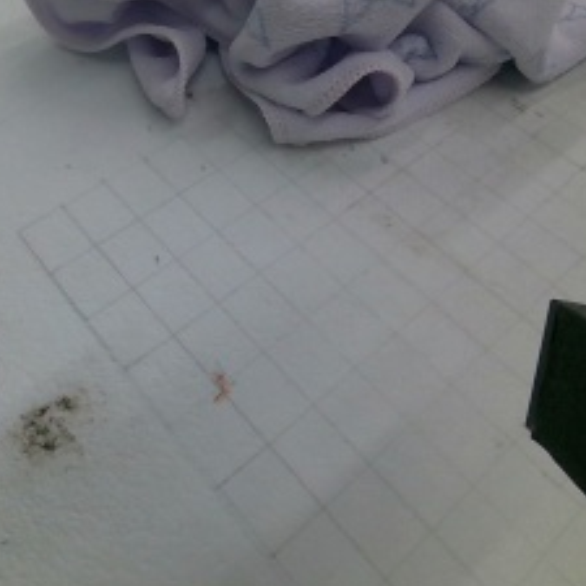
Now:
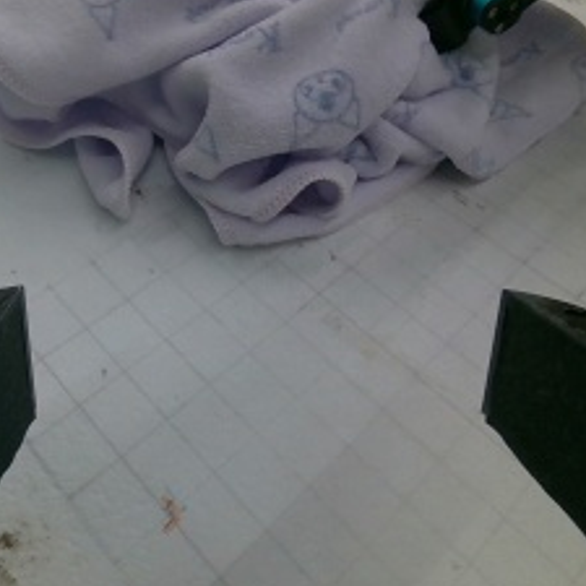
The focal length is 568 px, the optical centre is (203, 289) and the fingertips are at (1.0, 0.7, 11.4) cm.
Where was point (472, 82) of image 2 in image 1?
out of view
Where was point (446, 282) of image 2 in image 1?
[500, 186]
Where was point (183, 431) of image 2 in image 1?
[233, 313]
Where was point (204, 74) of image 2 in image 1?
out of view
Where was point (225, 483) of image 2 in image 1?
[273, 361]
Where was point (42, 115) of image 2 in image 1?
[98, 16]
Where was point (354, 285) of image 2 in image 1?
[405, 185]
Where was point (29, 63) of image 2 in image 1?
out of view
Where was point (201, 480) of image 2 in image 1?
[251, 358]
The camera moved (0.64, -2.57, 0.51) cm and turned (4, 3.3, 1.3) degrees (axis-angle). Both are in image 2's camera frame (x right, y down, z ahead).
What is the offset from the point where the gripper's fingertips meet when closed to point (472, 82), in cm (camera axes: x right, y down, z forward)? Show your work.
In image 1: out of view, so can't triangulate
Depth ≈ 23.9 cm
Right of the camera = (x − centre x) × depth ÷ focal length = (472 − 203) × 23.9 ÷ 568 = 11.3 cm
Down from the camera = (y − centre y) × depth ÷ focal length = (82 − 289) × 23.9 ÷ 568 = -8.7 cm
Offset = (right, down, depth) − fingertips = (11.3, -8.7, 23.9) − (1.0, 0.7, 11.4) = (10.3, -9.4, 12.5) cm
Between the fingers? no
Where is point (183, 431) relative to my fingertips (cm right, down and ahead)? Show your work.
In image 1: (233, 313)
Lens distortion: small
Without the rotation = (233, 313) rotated by (-4, -3.3, -1.3) degrees = (201, 353)
Disparity in y = 353 − 431 = -78 px
Pixels from centre = 353 − 289 = 64 px
Depth = (focal length × move down − pixels from centre × move ahead) ÷ disparity = (568 × (-2.57) − 64 × 0.51) ÷ (-78) = (-1459.76 − 32.64) ÷ (-78) = -1492.4 ÷ (-78) = 19.1 cm
Right of the camera = (x − centre x) × depth ÷ focal length = (183 − 203) × 19.1 ÷ 568 = -0.7 cm
Down from the camera = (y − centre y) × depth ÷ focal length = (431 − 289) × 19.1 ÷ 568 = 4.8 cm
Offset = (right, down, depth) − fingertips = (-0.7, 4.8, 19.1) − (1.0, 0.7, 11.4) = (-1.7, 4.1, 7.7) cm
Between the fingers? no
